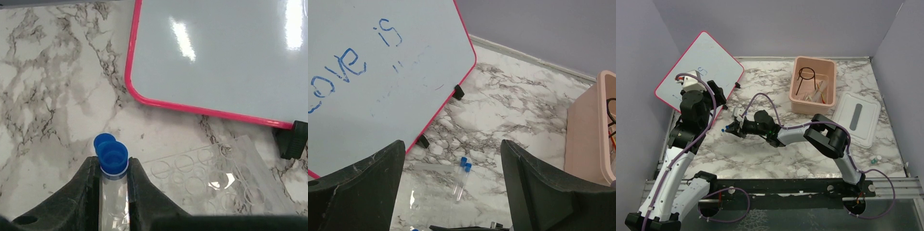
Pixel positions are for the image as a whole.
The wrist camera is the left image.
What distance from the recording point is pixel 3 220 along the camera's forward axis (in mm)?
36

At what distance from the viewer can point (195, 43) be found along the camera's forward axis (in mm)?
257

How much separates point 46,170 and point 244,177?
0.168 meters

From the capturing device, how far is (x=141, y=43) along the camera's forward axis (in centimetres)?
25.9

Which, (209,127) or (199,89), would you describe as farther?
(209,127)

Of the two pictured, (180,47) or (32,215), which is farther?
(180,47)

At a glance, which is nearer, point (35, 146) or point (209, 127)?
point (35, 146)

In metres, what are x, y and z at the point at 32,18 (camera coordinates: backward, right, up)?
(-0.355, -0.153, 0.122)

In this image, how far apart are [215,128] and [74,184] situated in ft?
0.659

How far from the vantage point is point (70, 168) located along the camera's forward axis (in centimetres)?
24.0

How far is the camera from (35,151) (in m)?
0.246

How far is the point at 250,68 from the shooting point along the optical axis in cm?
25.7

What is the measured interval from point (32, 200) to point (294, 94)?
0.234 metres

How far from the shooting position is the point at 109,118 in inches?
10.83

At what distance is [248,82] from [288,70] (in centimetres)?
3.3

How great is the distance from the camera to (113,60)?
32.4cm

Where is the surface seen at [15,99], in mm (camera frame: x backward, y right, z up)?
(-277, -138, 16)
